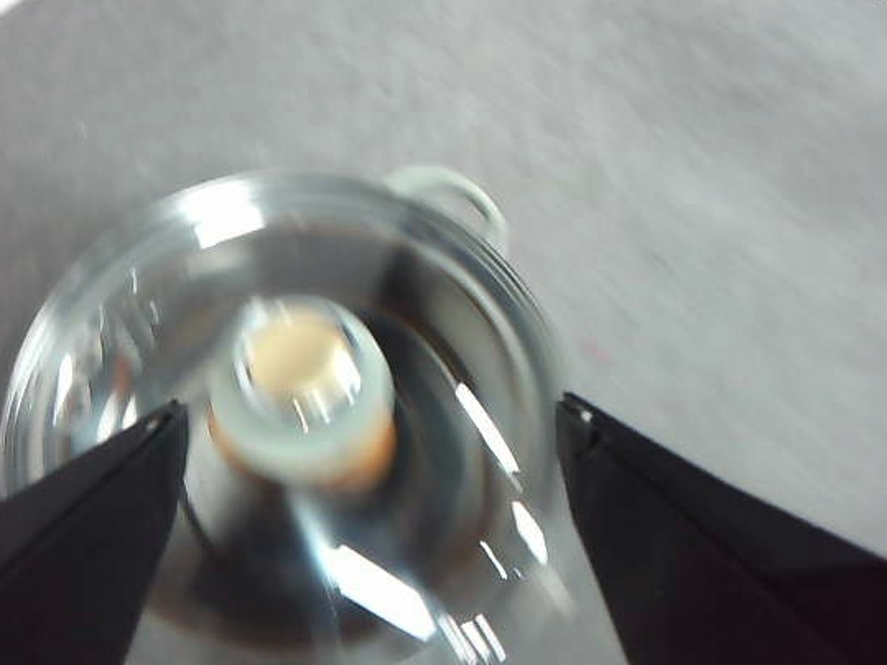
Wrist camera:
> Looking at this frame, how far are the fingertips from the lid at x=351, y=339, in millimeters? Return JSON.
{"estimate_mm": 158}
